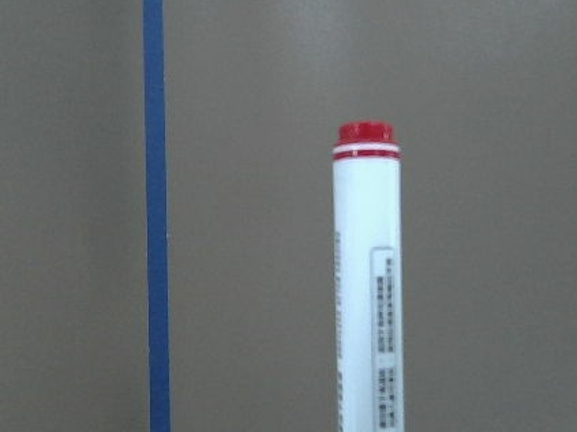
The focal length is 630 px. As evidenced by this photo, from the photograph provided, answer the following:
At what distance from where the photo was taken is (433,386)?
0.33 meters

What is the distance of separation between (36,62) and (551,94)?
0.27m

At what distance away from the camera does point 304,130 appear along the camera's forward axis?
13.03 inches

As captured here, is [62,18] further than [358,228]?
Yes

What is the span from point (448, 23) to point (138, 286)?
21.1 cm

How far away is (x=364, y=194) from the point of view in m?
0.13

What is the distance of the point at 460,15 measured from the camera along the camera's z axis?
33.2 centimetres

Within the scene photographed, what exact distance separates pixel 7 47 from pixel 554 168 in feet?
0.95

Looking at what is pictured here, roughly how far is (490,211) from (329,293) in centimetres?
9.5

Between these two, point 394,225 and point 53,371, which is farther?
point 53,371

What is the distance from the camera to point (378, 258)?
0.434 feet

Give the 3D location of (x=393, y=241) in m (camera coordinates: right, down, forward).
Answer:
(0.022, 0.006, 0.134)

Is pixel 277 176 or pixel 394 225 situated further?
pixel 277 176

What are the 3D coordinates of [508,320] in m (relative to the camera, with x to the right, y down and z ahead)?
(0.115, 0.055, 0.325)

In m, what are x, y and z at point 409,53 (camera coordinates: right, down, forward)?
(0.064, -0.085, 0.331)

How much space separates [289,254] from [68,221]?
0.11m

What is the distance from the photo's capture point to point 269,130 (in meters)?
0.33

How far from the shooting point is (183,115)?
33.2cm

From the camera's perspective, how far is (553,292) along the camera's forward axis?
32.5 cm

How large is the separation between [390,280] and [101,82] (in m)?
0.24

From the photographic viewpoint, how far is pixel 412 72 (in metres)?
0.33
